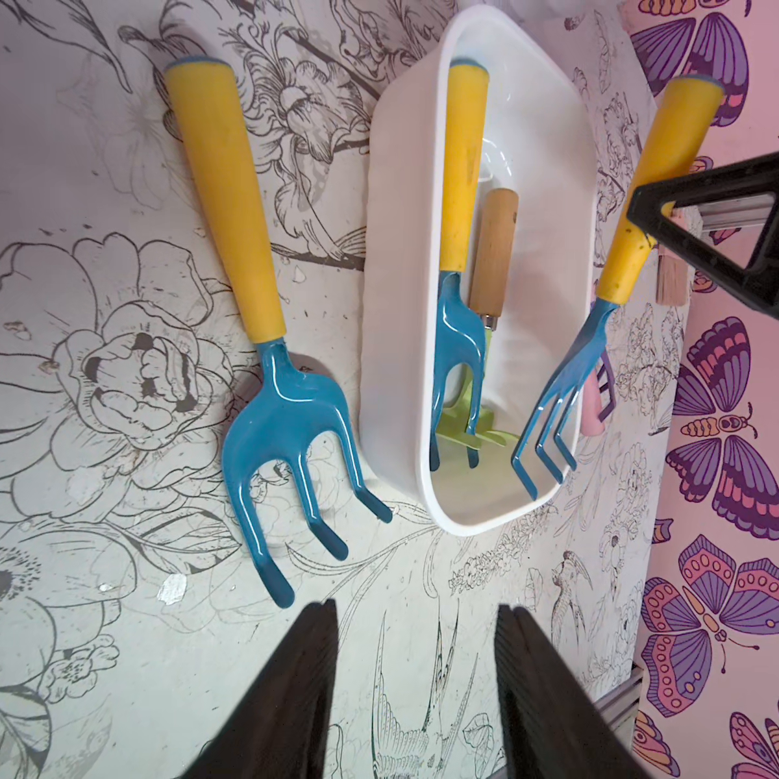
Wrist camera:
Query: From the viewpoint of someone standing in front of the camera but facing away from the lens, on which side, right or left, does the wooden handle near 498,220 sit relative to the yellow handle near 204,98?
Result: Right.
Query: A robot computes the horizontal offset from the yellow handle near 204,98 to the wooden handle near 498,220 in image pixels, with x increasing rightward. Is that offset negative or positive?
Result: Positive.
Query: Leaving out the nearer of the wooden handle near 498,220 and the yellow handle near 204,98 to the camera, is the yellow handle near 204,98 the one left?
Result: No.
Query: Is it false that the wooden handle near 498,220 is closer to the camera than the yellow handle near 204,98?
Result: Yes.
